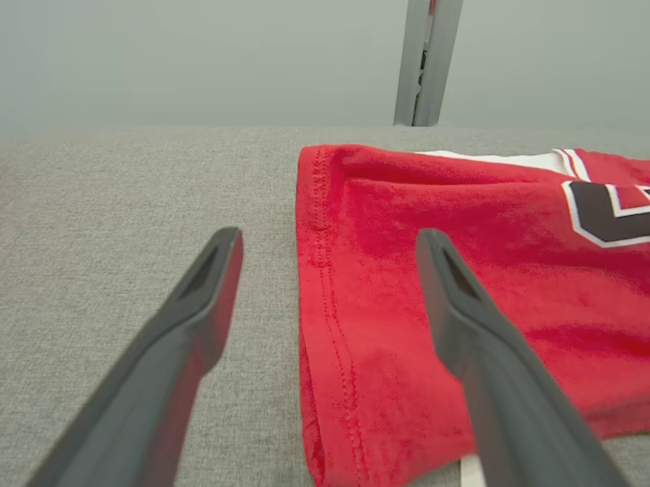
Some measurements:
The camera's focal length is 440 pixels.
front-most of the surface at (518, 411), the garment seen at (548, 294) = the surface at (518, 411)
depth to the surface at (4, 216) = 27.5 centimetres
viewer distance to the surface at (345, 373) = 17.6 centimetres
camera depth of the surface at (138, 130) = 39.0 centimetres
the surface at (231, 108) depth (from camera) = 65.9 centimetres
